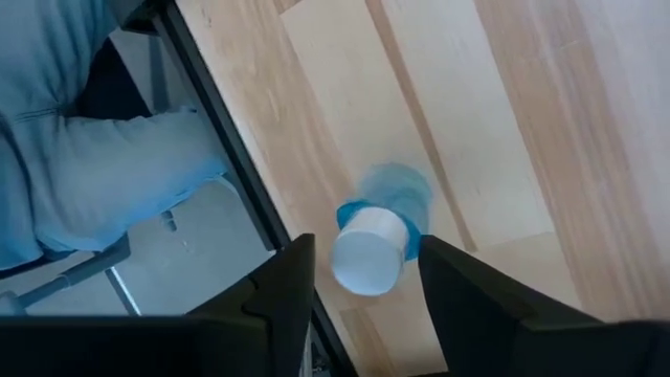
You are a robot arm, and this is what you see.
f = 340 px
camera to the small bottle at (376, 240) distance pls
(in cm)
It's roughly 10.4 centimetres from the lens.

camera to pixel (81, 328) distance pls
(in cm)
It's roughly 3.5 centimetres from the lens.

camera to pixel (347, 278) distance pls
(in cm)
It's roughly 11.1 centimetres from the lens.

camera to pixel (173, 26) distance pls
(in cm)
It's roughly 19.6 centimetres from the lens.

